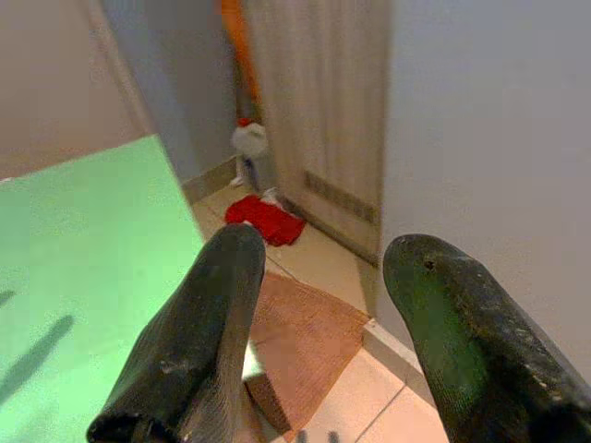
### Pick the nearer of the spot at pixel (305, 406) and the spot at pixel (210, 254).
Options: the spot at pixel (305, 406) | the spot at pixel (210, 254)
the spot at pixel (210, 254)

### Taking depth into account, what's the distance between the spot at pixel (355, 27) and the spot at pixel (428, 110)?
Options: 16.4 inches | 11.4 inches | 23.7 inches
11.4 inches

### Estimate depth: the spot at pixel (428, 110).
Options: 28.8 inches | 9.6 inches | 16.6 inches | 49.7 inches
16.6 inches

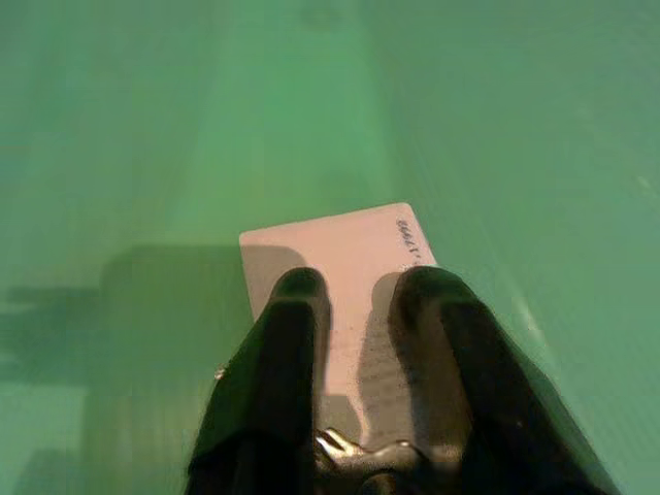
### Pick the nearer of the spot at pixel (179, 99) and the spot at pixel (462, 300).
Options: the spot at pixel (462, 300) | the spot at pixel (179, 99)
the spot at pixel (462, 300)

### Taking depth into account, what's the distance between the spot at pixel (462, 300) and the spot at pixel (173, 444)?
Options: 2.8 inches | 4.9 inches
2.8 inches

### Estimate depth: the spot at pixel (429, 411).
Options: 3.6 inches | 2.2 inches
3.6 inches

